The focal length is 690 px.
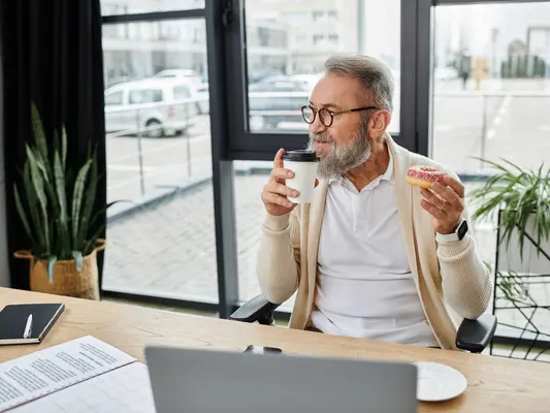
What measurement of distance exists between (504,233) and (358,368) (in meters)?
1.91

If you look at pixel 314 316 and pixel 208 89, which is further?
pixel 208 89

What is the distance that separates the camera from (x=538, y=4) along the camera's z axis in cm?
295

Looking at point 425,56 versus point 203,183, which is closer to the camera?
point 425,56

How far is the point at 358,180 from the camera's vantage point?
2.14 m

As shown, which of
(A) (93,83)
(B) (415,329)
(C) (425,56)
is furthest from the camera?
(A) (93,83)

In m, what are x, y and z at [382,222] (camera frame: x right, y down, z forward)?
(0.32, 0.05, 2.08)

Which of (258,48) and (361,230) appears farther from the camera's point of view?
(258,48)

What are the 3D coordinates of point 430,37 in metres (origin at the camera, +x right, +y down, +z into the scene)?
(0.68, -0.74, 3.02)

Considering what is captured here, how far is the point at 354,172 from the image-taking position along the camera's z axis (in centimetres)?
214

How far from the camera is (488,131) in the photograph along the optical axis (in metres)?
3.18

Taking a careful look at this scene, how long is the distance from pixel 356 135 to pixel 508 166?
54.3 inches

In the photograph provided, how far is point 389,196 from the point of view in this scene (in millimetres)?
2095

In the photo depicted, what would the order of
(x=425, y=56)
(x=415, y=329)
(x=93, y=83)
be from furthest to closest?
1. (x=93, y=83)
2. (x=425, y=56)
3. (x=415, y=329)

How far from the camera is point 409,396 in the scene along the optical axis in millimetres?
869

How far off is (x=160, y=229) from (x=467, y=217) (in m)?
2.31

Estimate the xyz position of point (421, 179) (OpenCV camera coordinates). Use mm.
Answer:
(361, -67, 1710)

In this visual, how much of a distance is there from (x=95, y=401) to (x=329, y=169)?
1014mm

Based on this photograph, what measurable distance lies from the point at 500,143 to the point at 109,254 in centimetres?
229

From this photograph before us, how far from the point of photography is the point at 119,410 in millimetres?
1319

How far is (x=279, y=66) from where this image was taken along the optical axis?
340cm

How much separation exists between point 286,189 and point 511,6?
179cm

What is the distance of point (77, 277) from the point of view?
3.46 meters
